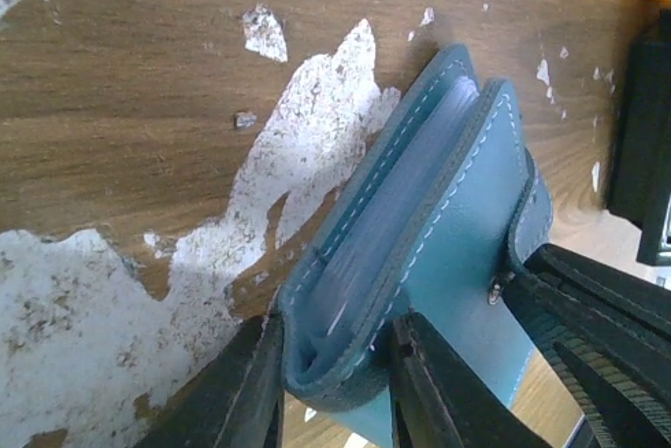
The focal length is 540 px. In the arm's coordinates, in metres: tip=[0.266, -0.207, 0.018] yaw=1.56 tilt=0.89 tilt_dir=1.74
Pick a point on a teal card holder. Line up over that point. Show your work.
Teal card holder: pixel (456, 230)
Where the gripper would land: (334, 346)
Gap right in the image: about 0.024 m
Gap up in the image: about 0.017 m
Image right, in the arm's axes = (cos(yaw), sin(yaw)) = (cos(1.56), sin(1.56)) = (0.011, 1.000)
Image up, in the arm's axes = (-sin(yaw), cos(yaw)) = (-1.000, 0.011)
Move = gap right * image right + gap up * image up = 0.024 * (0.011, 1.000) + 0.017 * (-1.000, 0.011) = (-0.017, 0.024) m
Goal = tip + move = (0.266, -0.207) + (-0.017, 0.024) = (0.249, -0.183) m
Distance to move = sqrt((-0.017)^2 + 0.024^2) = 0.029 m
Already lined up (within 0.02 m)? 0.029 >= 0.02, so no
